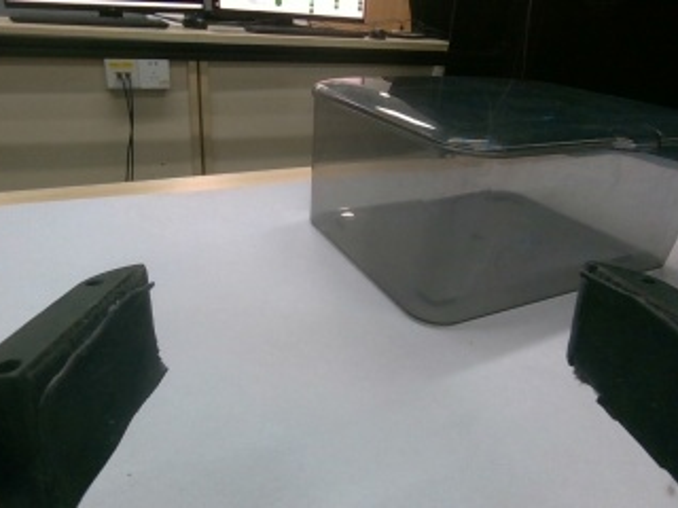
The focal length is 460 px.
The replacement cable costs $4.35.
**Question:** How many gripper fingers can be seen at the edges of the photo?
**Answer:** Two fingers

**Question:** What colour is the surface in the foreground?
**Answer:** The surface in the foreground is white.

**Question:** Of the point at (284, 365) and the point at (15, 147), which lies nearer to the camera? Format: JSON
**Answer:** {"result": "point at (284, 365)"}

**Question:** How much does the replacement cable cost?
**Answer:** The replacement cable costs $4.35.

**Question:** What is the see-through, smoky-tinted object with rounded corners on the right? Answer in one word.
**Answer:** Box

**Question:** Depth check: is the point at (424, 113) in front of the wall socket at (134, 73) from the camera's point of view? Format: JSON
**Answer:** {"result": true}

